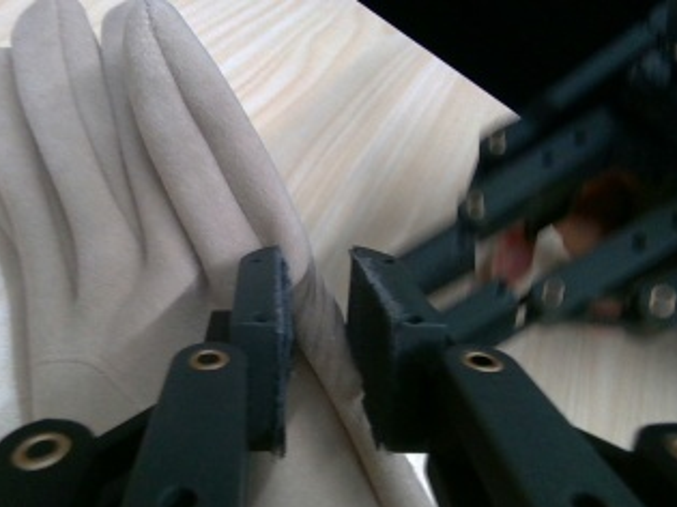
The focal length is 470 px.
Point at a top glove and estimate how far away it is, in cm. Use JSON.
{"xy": [99, 215], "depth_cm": 12.9}
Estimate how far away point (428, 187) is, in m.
0.23
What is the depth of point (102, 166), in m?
0.14
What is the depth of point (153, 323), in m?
0.11
